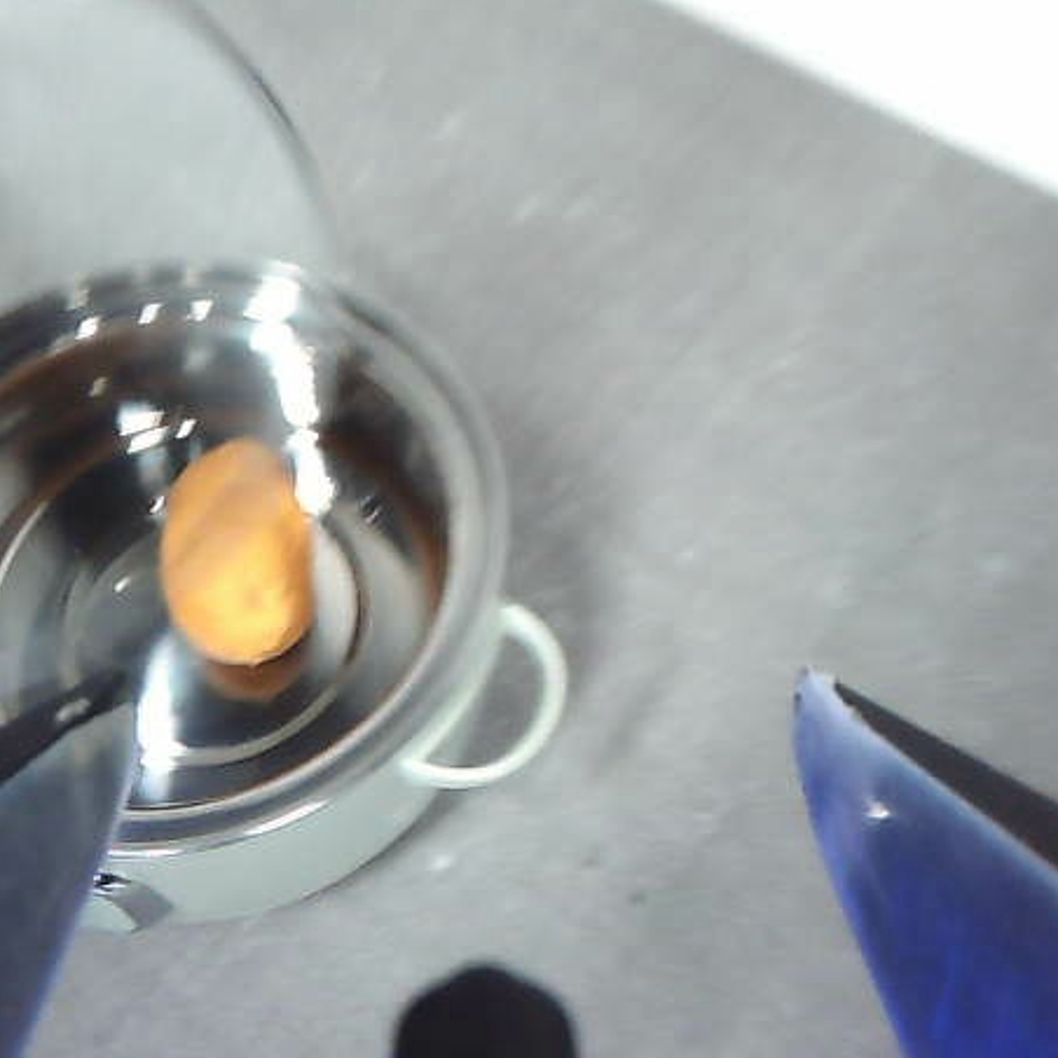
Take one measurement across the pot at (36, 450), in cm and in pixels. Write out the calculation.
Actual size ≈ 25.8 cm
Opposite edges: (82, 283), (282, 903)
Size in the image = √((282 − 82)² + (903 − 283)²) = 651 px
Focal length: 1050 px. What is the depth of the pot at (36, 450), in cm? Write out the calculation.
Depth = focal length × actual size ÷ size in the image = 1050 × 25.8 ÷ 651 = 41.6 cm
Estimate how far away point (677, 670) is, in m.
0.51
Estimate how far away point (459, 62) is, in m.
0.71
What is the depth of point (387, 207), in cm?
64.6
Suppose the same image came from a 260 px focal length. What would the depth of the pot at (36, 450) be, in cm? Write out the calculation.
Depth = focal length × actual size ÷ size in the image = 260 × 25.8 ÷ 651 = 10.3 cm
